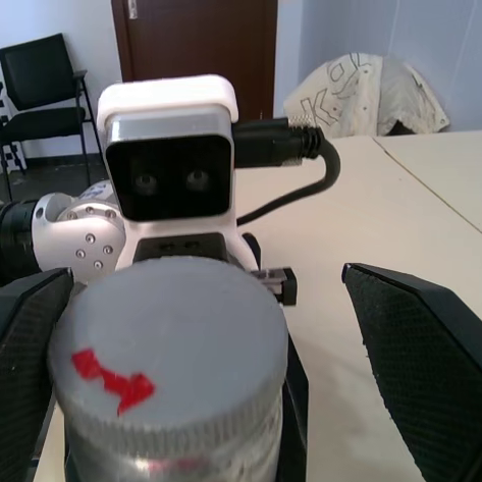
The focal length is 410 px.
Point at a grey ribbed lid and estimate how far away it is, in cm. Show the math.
Pixel: (193, 323)
Opposite edges: (49, 357), (285, 357)
Span in pixels = 285 − 49 = 236 px
True span ≈ 4.5 cm
Distance = focal length × true span / span in pixels = 410 × 4.5 / 236 = 7.8 cm
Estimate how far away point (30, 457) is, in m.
0.068
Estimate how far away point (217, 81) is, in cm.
13.0
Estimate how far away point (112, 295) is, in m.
0.091
